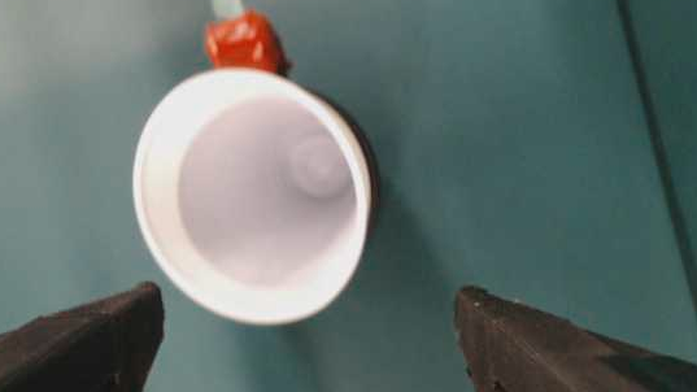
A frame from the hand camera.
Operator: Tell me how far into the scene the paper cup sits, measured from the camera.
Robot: around 302 millimetres
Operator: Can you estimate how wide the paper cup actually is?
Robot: around 77 millimetres
